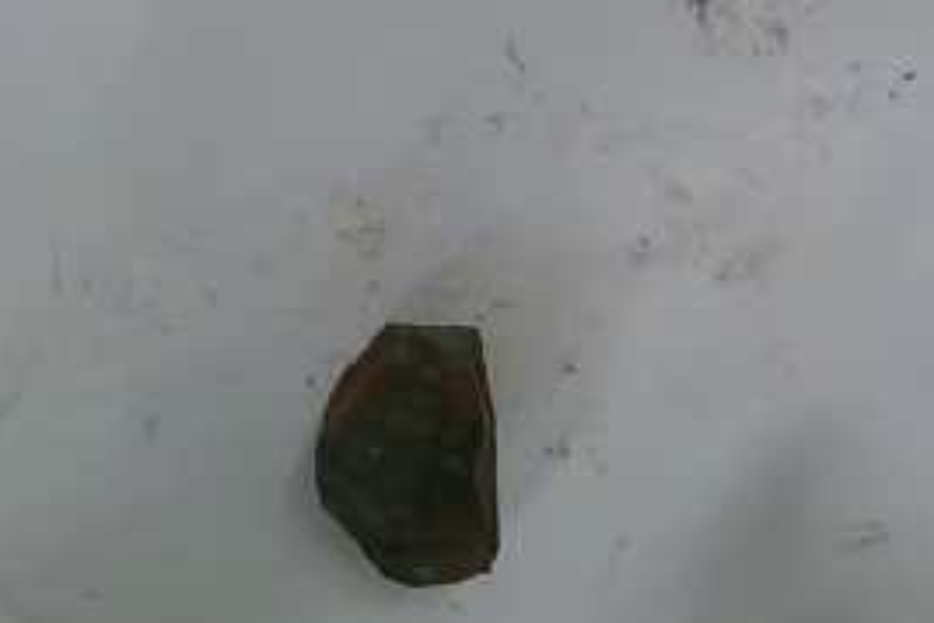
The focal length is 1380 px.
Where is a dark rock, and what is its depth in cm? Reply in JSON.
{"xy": [407, 428], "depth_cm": 13.7}
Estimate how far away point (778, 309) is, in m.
0.151
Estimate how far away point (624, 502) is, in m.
0.158
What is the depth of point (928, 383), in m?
0.153
